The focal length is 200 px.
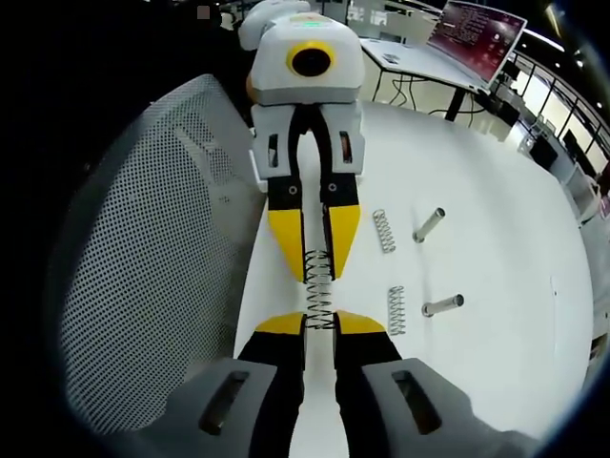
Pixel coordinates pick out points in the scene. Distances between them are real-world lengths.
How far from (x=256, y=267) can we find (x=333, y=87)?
7.25 inches

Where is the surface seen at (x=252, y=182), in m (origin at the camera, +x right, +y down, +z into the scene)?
(-0.086, -0.062, 0.273)

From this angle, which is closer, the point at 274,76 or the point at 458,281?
the point at 274,76

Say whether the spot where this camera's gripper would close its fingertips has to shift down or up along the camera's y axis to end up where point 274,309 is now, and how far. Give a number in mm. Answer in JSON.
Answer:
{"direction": "down", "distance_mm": 21}

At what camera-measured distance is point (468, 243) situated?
223 mm

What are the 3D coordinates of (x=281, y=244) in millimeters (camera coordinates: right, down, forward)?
(-19, 11, 125)

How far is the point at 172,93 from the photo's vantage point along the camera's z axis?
0.129 meters

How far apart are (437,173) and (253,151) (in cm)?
30.6

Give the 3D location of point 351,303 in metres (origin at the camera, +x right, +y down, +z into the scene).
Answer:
(0.039, 0.077, 0.190)

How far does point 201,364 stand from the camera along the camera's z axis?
15.3cm

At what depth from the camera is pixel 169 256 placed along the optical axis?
0.151 meters

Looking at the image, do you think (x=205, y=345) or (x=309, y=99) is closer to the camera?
(x=309, y=99)

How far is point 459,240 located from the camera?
22.6 cm

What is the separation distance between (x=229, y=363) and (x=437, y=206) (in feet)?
0.985

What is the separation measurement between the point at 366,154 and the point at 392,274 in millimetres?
199

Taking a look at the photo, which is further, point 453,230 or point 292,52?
point 453,230

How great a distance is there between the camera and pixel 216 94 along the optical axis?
0.179 metres

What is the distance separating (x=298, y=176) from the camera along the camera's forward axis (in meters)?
0.131

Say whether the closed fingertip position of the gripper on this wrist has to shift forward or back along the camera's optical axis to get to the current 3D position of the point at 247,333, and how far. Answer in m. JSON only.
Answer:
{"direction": "forward", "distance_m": 0.048}

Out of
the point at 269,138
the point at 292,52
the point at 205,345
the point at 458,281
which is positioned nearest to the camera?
the point at 292,52

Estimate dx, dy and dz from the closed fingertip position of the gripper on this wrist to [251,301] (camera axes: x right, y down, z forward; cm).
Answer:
(-6.7, 1.5, 6.6)

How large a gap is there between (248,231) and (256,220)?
2.1 centimetres

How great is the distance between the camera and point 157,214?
141 mm

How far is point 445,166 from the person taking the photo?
304 mm

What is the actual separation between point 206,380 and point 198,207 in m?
0.182

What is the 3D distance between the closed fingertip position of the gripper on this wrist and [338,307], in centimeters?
6.9

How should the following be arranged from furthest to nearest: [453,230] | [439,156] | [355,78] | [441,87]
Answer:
[441,87] → [439,156] → [453,230] → [355,78]
